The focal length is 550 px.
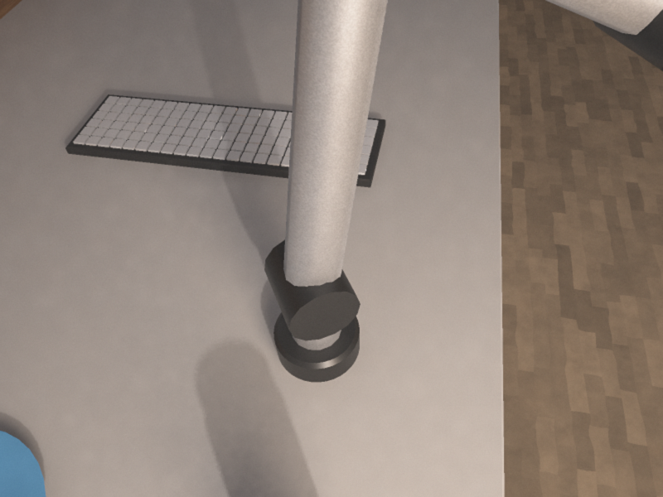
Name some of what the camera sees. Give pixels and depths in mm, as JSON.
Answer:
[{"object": "keyboard", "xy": [202, 137], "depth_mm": 768}]

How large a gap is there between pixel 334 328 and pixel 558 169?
163.5 centimetres

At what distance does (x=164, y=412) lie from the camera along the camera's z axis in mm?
525

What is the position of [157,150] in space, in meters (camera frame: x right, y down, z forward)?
(-0.238, -0.134, 0.754)

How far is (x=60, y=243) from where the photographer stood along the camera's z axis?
0.67 m

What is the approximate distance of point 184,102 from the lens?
0.83m

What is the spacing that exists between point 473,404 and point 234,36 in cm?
76.1

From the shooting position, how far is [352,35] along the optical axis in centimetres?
29.5

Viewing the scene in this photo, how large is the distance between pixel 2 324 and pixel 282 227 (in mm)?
325

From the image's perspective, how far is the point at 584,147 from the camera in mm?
1947

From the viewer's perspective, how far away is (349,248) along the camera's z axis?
2.118 ft

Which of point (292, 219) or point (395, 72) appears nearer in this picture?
point (292, 219)

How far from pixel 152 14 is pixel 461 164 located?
0.69m

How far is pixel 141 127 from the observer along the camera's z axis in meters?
0.79

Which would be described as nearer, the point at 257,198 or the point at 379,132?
the point at 257,198

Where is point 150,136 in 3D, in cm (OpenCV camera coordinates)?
(-25.4, -15.8, 77.5)

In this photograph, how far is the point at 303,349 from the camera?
522mm
